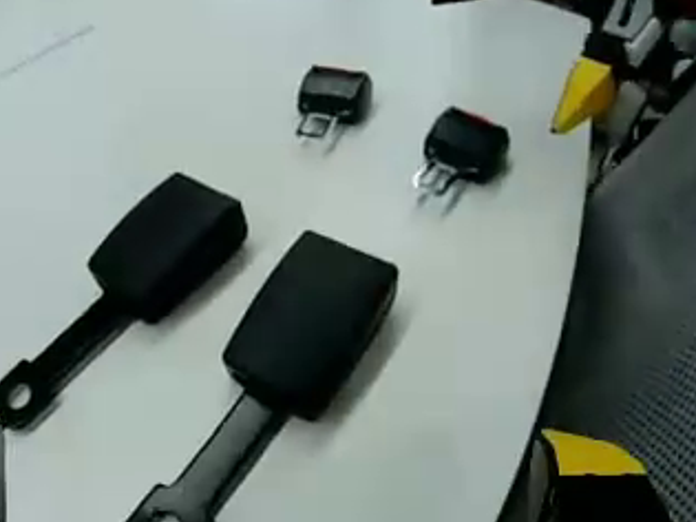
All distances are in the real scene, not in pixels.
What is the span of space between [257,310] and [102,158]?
0.612 ft

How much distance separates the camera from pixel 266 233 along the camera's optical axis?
252 mm

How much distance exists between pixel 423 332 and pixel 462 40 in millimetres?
351

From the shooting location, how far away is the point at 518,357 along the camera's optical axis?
21.2 cm

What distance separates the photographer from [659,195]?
0.767 feet

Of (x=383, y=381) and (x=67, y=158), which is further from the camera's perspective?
(x=67, y=158)

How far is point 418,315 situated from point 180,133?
20.8 cm

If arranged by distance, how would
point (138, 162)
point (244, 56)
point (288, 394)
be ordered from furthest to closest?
point (244, 56) > point (138, 162) > point (288, 394)

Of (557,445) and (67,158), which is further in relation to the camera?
(67,158)

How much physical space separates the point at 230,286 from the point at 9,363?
121mm

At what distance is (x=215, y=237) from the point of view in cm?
22.4

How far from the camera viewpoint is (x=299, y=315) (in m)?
0.186

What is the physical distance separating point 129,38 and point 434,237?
0.391m

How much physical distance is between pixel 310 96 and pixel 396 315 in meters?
0.175

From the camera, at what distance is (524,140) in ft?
1.073

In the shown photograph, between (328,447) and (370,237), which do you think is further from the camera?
(370,237)

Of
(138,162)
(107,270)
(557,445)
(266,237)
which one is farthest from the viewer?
(138,162)

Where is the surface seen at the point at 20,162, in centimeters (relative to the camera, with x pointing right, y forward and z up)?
(-23.8, 27.9, 6.8)

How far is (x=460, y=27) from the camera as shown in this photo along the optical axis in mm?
467

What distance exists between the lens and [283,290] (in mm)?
193

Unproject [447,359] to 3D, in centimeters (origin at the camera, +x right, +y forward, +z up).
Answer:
(4.6, 21.0, -4.5)

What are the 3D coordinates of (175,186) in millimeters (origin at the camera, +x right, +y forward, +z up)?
(-88, 227, 37)

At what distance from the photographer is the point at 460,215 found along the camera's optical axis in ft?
0.889
